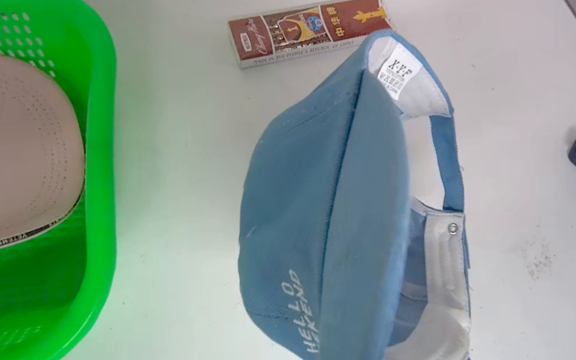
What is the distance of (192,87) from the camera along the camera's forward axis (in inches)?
16.19

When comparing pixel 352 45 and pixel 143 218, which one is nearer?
pixel 143 218

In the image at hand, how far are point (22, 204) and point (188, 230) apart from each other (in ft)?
0.421

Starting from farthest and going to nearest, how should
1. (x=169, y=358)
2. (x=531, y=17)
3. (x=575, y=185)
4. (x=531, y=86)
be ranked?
(x=531, y=17), (x=531, y=86), (x=575, y=185), (x=169, y=358)

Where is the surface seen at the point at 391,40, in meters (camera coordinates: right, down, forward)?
(0.050, -0.062, 0.178)

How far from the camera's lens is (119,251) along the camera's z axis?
361mm

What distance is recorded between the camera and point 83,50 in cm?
32.6

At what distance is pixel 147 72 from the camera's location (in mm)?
411

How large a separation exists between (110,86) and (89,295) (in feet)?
0.461

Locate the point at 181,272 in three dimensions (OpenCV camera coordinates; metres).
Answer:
(-0.093, 0.077, 0.361)

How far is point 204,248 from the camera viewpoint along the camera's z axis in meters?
0.369

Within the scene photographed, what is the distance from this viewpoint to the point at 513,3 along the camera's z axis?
1.647 ft

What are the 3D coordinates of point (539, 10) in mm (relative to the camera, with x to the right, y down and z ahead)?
(357, -225, 505)

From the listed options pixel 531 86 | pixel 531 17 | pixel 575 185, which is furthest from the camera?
pixel 531 17

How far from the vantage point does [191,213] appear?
0.376 m

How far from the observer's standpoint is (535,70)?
1.559 ft

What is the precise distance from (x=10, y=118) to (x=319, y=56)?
297 millimetres

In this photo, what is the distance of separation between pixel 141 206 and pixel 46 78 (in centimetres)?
13.1

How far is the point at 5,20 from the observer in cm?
32.6

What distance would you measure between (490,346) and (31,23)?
0.495 metres

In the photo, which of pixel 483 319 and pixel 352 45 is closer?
pixel 483 319

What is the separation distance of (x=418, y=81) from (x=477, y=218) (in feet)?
0.873

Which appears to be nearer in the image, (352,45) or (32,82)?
(32,82)
